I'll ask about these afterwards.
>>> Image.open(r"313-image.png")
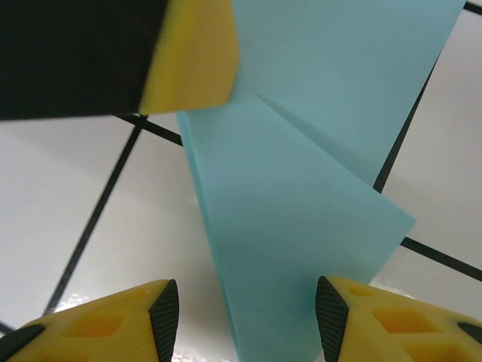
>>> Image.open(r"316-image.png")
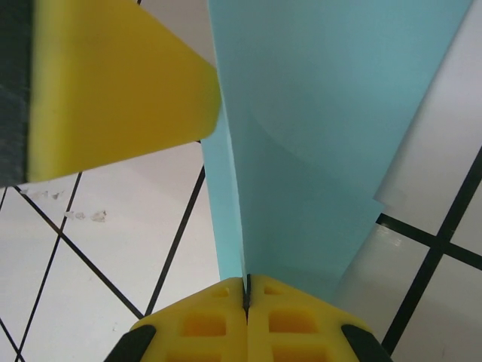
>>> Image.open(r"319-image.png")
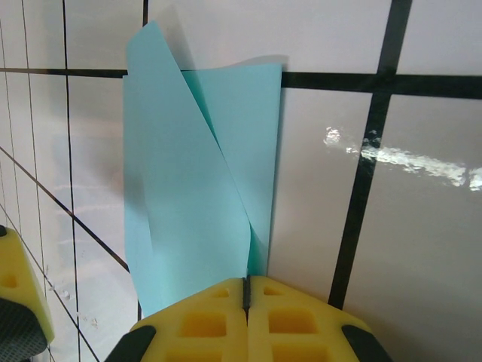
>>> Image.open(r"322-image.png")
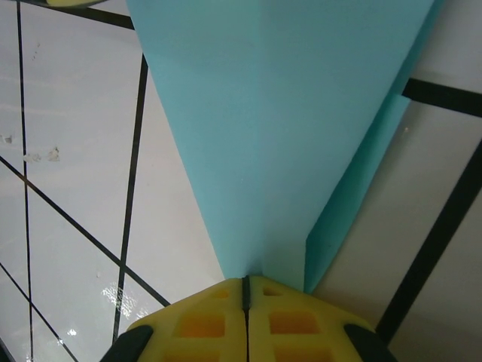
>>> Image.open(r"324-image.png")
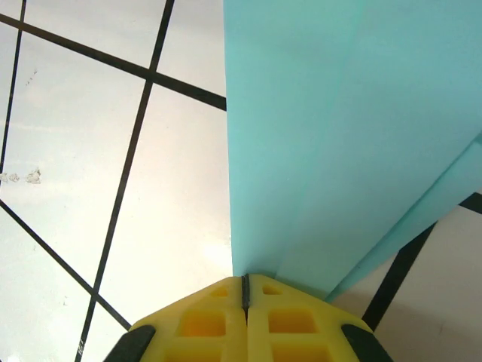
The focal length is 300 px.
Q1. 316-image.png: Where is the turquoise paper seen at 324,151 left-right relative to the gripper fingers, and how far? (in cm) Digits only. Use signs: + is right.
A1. 2.9

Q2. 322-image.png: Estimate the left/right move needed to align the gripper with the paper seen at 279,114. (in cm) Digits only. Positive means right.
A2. 0.8

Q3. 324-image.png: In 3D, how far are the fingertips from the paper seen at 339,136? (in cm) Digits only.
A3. 5.5

